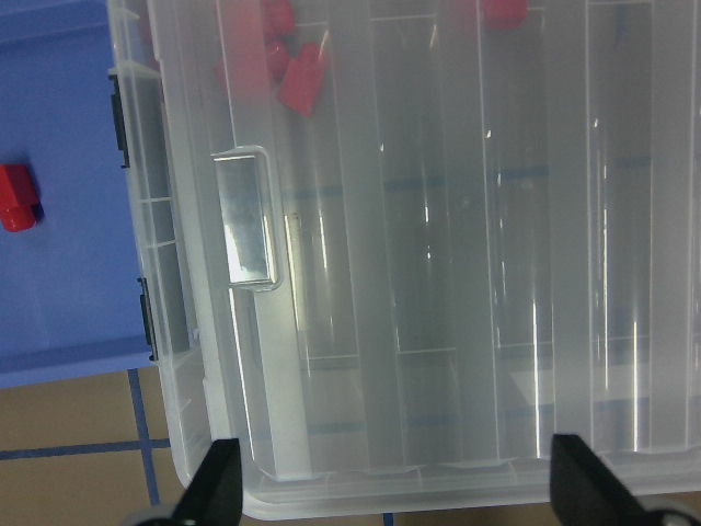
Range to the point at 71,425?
Approximately 51.0 cm.
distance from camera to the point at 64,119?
Around 45.8 cm.
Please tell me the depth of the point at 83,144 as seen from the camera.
46.2 cm, roughly.
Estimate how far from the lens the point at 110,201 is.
47.0 cm or so.
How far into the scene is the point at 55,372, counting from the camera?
Estimated at 47.3 cm.
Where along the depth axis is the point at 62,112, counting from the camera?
45.7 cm.
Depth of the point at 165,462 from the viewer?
Its depth is about 51.7 cm.
